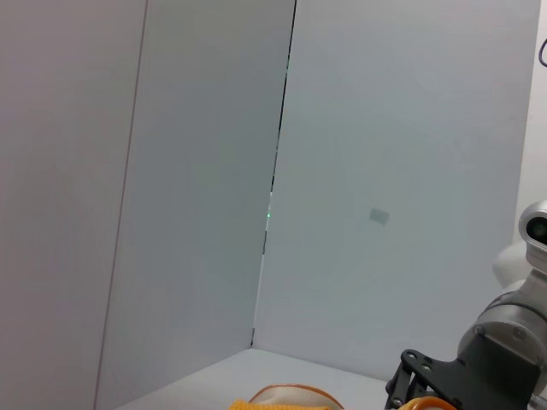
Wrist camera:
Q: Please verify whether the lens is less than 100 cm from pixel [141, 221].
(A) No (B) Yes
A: B
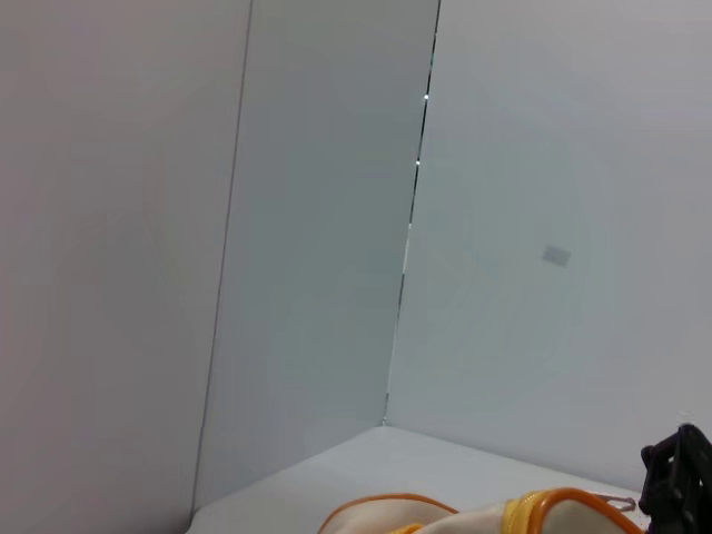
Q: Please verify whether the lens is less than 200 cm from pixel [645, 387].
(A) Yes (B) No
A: A
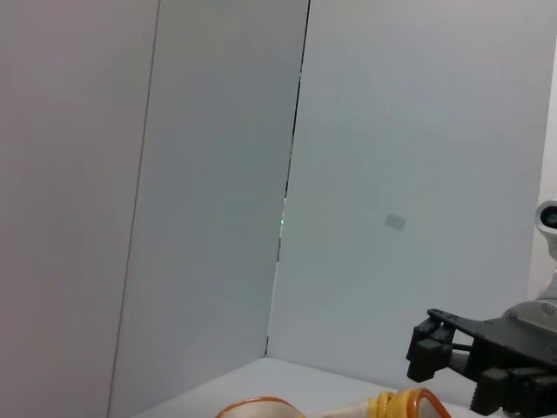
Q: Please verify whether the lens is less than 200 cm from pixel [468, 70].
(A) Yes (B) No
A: A
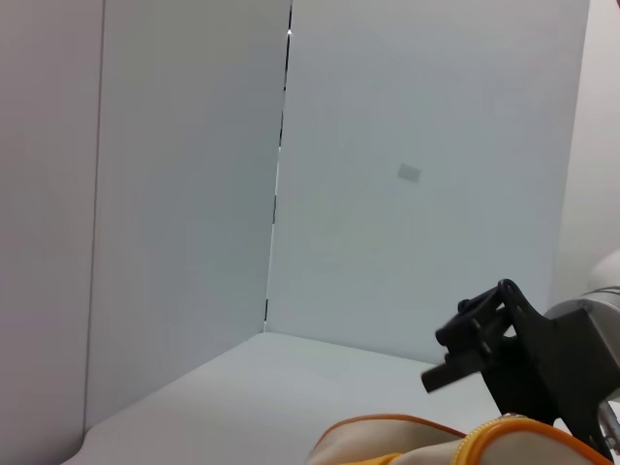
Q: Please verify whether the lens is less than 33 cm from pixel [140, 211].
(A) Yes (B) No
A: B
